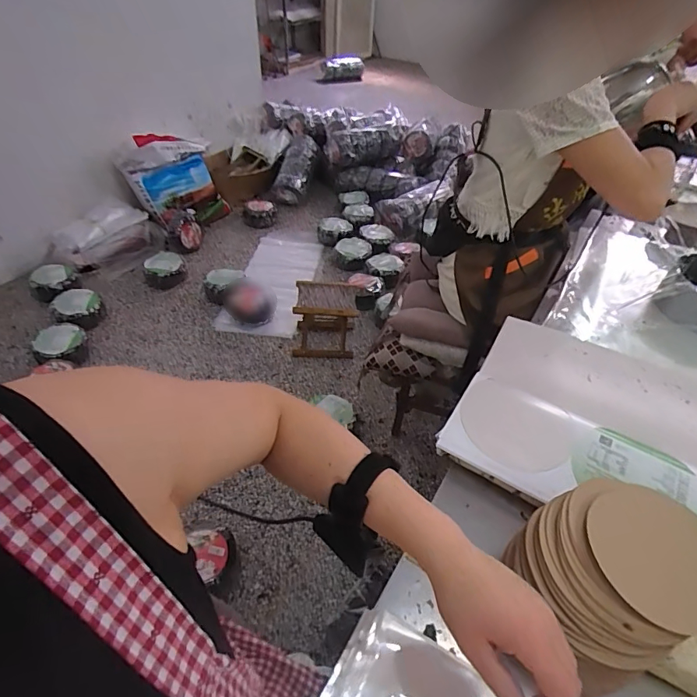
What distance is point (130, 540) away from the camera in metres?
0.208

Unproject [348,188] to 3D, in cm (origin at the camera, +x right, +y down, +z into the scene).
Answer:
(0.1, -95.8, 263.8)

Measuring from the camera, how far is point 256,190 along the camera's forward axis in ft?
8.639

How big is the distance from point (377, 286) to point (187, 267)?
3.077 ft

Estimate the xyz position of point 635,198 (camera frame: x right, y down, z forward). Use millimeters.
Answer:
(540, -282, 825)

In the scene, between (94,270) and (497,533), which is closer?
(497,533)

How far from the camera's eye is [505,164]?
868mm

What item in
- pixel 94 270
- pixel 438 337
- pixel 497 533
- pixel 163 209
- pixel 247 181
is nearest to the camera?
pixel 497 533

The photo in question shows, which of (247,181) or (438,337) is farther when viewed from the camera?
(247,181)

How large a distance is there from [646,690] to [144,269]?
211.4 cm

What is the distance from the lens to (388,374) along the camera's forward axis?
1.158m

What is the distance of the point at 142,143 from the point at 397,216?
4.196 ft

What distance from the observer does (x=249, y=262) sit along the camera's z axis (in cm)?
219.7

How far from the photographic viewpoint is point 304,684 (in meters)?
0.484

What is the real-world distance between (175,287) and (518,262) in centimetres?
157.5

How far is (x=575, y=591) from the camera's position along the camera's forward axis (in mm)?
427

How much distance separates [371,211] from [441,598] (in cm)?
228.2

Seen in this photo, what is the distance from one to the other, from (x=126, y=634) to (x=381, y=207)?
2.355m

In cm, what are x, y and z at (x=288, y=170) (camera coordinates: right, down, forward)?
(-35.0, -104.1, 257.9)

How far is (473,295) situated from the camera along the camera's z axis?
1.033m

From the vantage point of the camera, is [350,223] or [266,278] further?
[350,223]

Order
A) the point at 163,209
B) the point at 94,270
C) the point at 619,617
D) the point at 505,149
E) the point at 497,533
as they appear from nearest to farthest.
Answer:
the point at 619,617
the point at 497,533
the point at 505,149
the point at 94,270
the point at 163,209

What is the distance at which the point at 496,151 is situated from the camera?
875 millimetres
